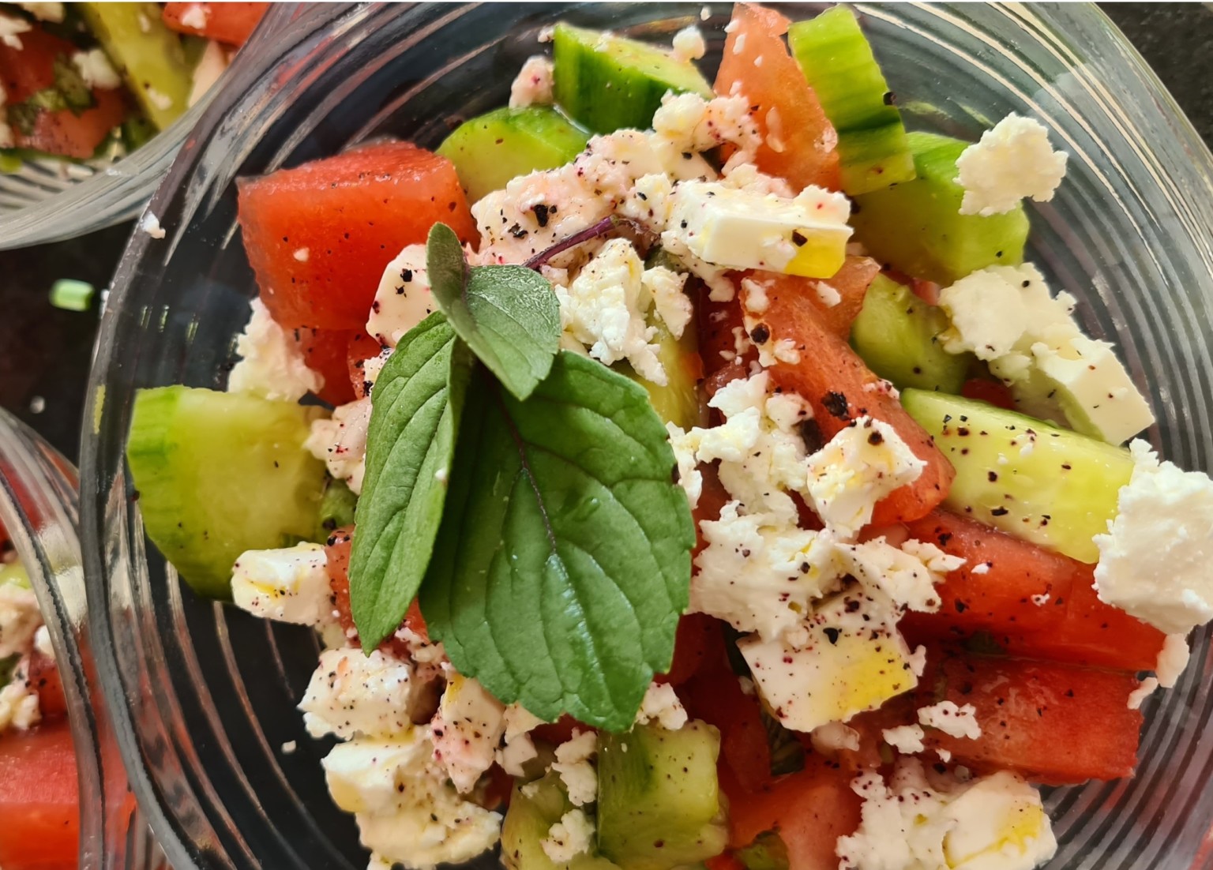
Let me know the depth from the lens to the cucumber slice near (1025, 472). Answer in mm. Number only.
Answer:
144
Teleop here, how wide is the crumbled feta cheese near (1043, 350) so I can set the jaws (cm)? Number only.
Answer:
1.3
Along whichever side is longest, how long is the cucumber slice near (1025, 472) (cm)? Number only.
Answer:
2.7
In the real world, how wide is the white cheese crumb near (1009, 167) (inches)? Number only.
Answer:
0.4
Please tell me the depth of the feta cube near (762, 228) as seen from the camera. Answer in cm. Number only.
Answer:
14.0
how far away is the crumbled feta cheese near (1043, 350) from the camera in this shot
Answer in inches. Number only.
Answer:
6.1
